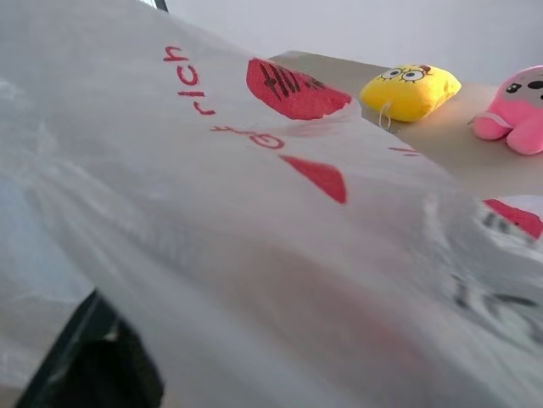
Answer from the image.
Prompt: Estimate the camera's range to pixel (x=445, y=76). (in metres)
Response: 0.403

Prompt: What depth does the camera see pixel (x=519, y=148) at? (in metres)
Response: 0.310

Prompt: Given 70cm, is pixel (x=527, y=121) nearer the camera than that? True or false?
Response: True.

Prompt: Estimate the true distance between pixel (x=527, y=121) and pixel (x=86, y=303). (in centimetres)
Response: 38.1

